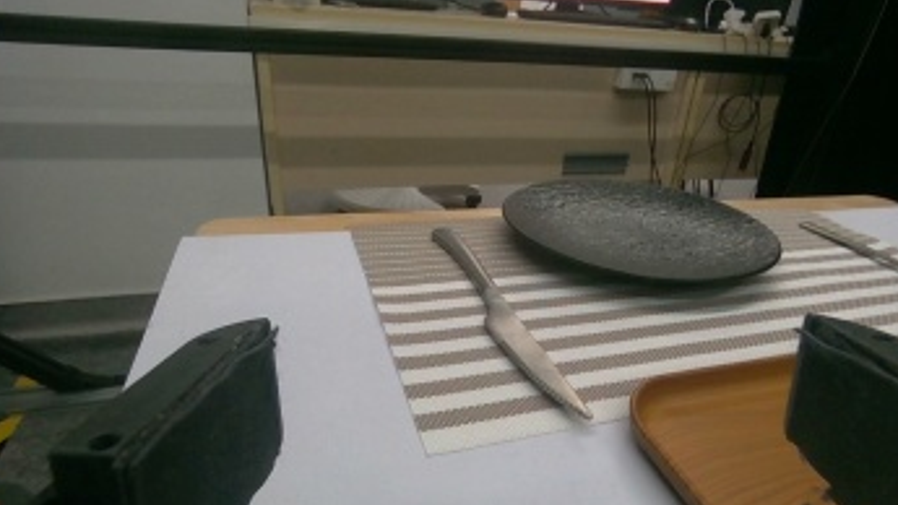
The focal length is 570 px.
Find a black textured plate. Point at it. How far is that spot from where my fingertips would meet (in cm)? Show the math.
Where the fingertips would meet: pixel (523, 343), depth ≈ 11.4 cm
Black textured plate: pixel (644, 230), depth ≈ 45.7 cm
Forward = object depth − fingertip depth = 45.7 − 11.4 = 34.3 cm
Right of the fingertips ≈ 12.7 cm
Down from the fingertips ≈ -6.9 cm
Distance = √(forward² + right² + down²) = √(34.3² + 12.7² + (-6.9)²) = 37.2 cm
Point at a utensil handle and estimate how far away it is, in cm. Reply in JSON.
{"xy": [443, 235], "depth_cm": 42.3}
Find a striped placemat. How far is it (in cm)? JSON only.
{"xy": [620, 329], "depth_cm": 32.9}
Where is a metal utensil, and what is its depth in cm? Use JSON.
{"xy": [516, 342], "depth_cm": 30.6}
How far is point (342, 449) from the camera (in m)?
0.230
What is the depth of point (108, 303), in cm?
137.6
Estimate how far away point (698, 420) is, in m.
0.257
